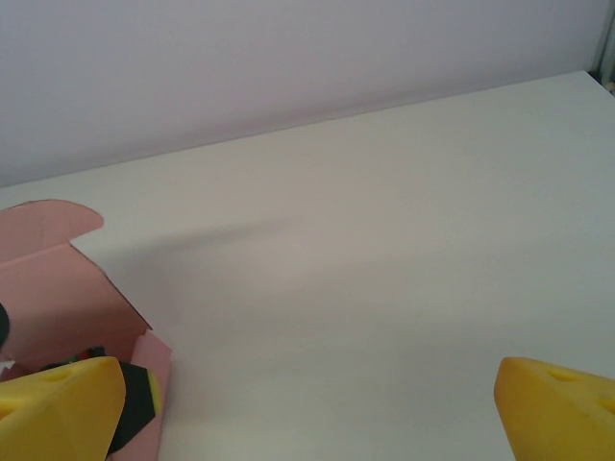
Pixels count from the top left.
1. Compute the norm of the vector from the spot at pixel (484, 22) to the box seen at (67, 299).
60.3 centimeters
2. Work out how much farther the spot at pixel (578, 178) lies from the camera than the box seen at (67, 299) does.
9.6 centimeters
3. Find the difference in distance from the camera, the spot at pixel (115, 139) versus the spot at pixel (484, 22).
17.8 centimeters
